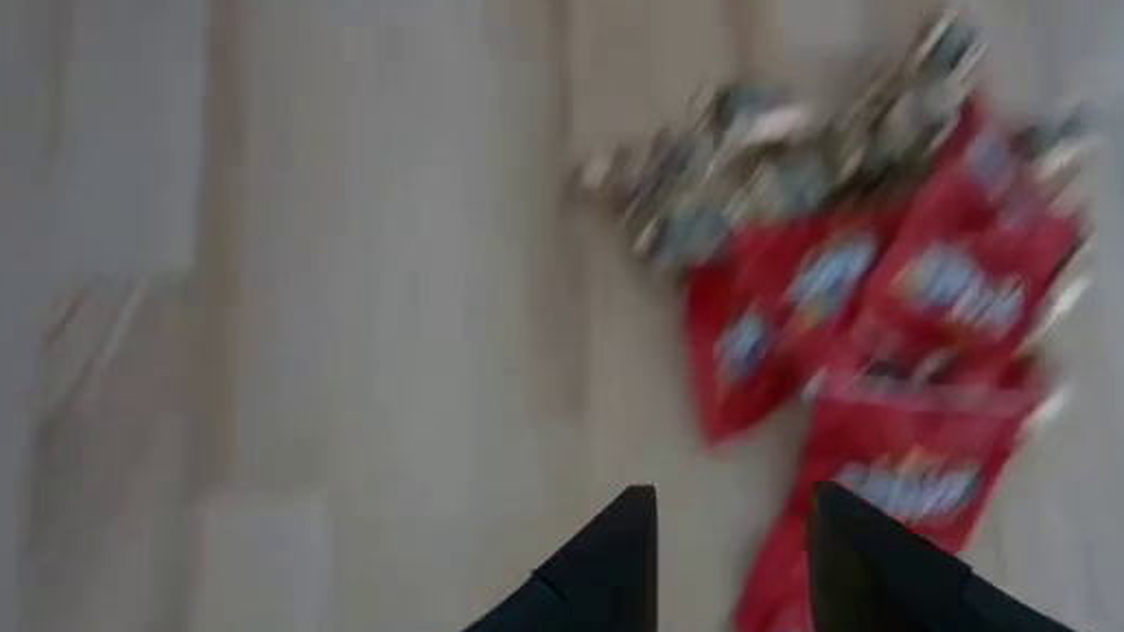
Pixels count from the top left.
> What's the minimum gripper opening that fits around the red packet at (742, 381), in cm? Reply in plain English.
The red packet at (742, 381) measures 3.4 centimeters across.
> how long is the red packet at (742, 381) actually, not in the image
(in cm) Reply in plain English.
The overall length of the red packet at (742, 381) works out to 6.0 centimeters.
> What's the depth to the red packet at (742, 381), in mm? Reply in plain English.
From where the picture was taken, the red packet at (742, 381) is about 261 millimeters away.
